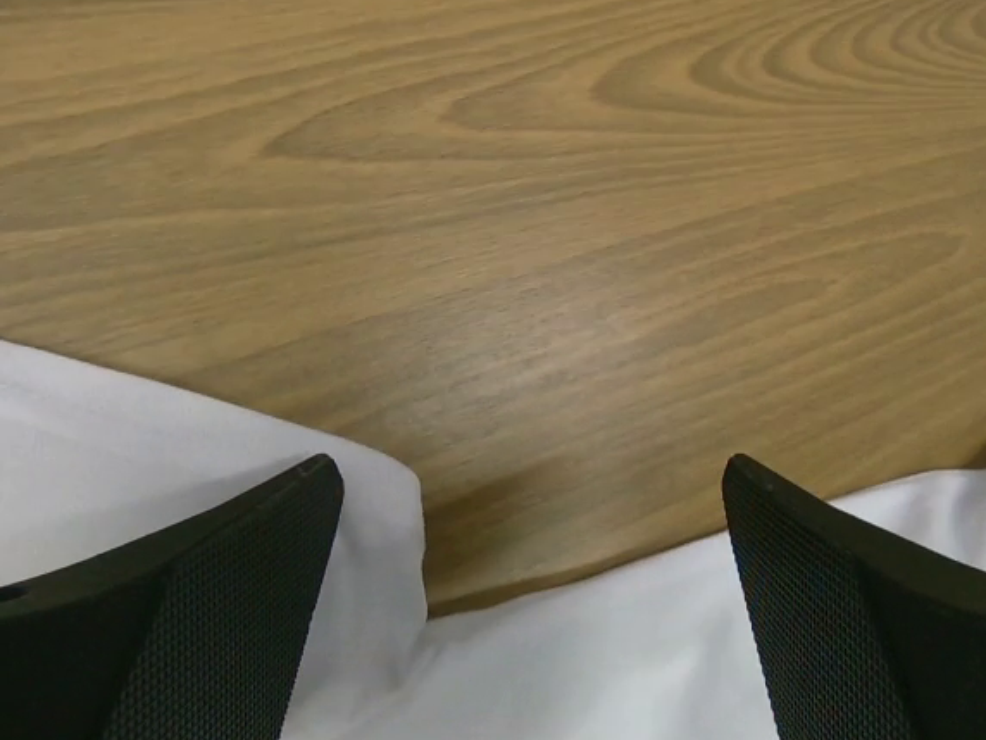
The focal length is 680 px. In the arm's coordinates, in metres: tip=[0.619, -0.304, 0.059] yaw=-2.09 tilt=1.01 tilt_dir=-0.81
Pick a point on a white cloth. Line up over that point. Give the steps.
White cloth: pixel (617, 677)
Spot straight below the gripper: (487, 462)
Offset right in the picture ≈ 0.039 m
Offset up in the picture ≈ -0.062 m
Picture right, in the arm's axes = (cos(yaw), sin(yaw)) = (cos(-2.09), sin(-2.09)) = (-0.496, -0.868)
Picture up, in the arm's axes = (-sin(yaw), cos(yaw)) = (0.868, -0.496)
Move = offset right × picture right + offset up × picture up = 0.039 × (-0.496, -0.868) + (-0.062) × (0.868, -0.496) = (-0.073, -0.003) m
Goal = tip + move = (0.619, -0.304) + (-0.073, -0.003) = (0.546, -0.307) m
Distance to move = √((-0.073)² + (-0.003)²) = 0.073 m
Lined up before moving (within 0.02 m)? 0.073 ≥ 0.02, so no
